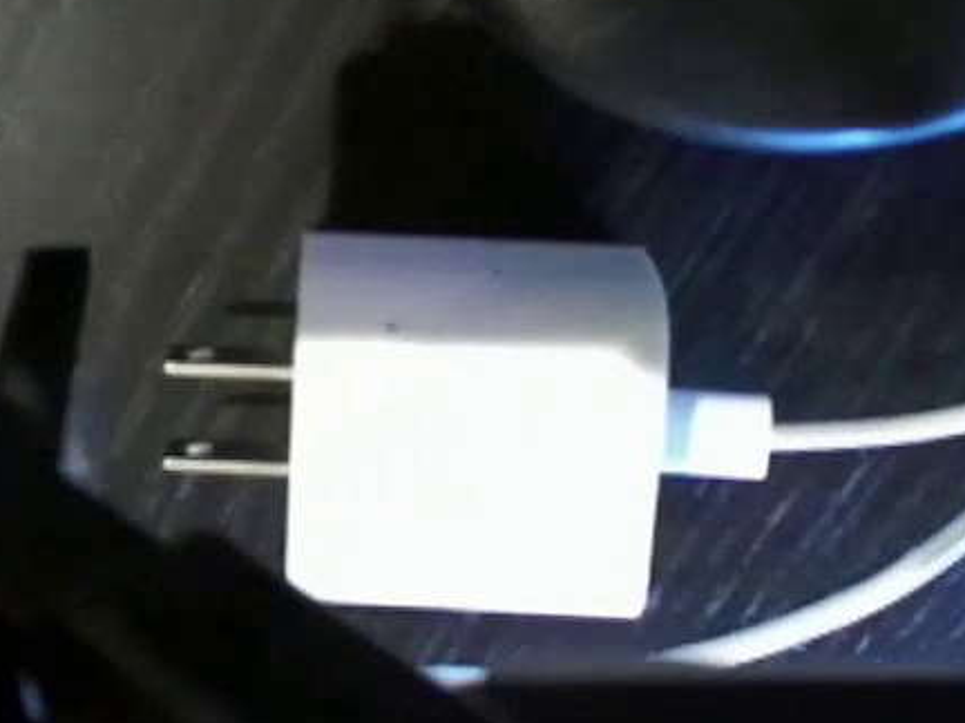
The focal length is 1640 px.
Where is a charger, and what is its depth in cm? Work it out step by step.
Pixel: (497, 427)
Endpoints: (558, 615), (575, 245)
Size in the image = √((575 - 558)² + (615 - 245)²) = 370 px
Actual size ≈ 4.2 cm
Distance from the camera = focal length × actual size / size in the image = 1640 × 4.2 / 370 = 18.6 cm
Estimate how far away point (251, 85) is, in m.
0.204
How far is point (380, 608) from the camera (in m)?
0.220
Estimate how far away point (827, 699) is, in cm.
9.5
